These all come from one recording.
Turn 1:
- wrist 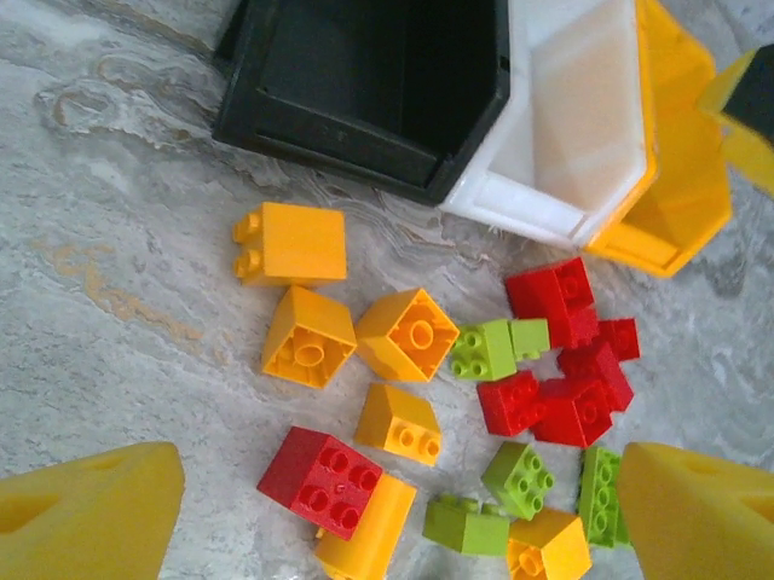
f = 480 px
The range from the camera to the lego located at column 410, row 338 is 22 cm.
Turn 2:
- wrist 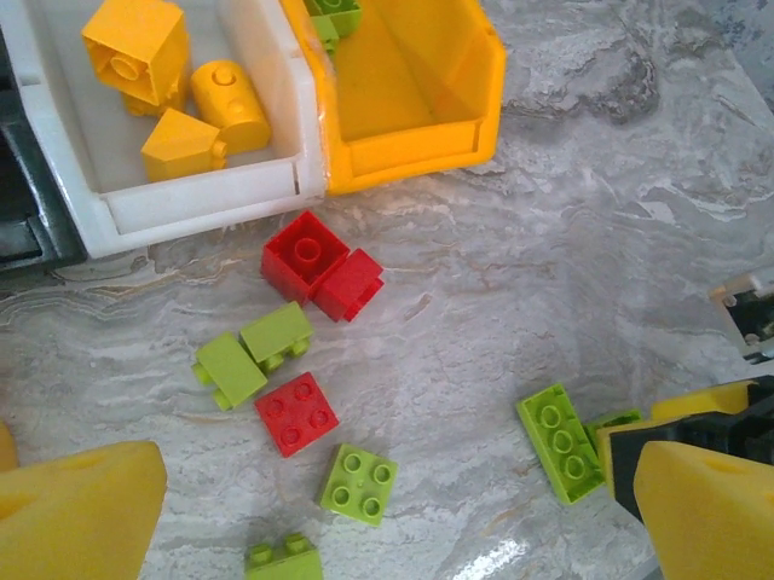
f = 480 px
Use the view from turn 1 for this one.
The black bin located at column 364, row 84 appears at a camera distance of 27 cm.
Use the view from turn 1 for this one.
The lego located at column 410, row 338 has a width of 5 cm.
